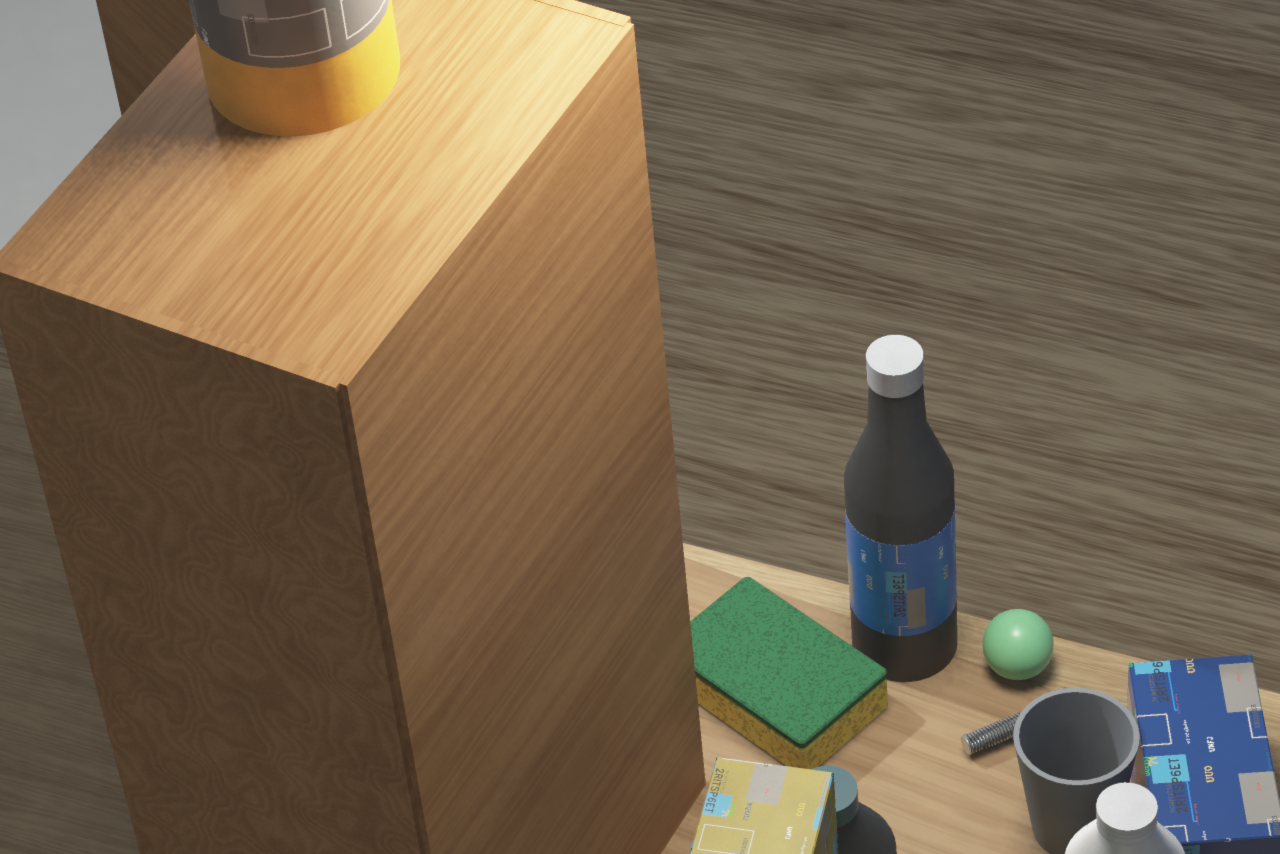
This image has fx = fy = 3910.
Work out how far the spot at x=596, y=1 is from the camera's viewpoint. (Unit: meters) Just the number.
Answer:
4.04
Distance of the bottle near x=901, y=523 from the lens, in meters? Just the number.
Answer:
2.10
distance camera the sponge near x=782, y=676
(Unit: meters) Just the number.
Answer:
2.17
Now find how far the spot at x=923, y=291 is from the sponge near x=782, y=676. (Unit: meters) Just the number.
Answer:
1.57
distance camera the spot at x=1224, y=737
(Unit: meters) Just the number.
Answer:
2.06
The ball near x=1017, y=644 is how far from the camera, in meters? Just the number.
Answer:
2.17
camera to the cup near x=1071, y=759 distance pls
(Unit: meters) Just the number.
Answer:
2.12
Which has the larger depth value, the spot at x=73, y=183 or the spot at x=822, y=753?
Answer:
spot at x=822, y=753
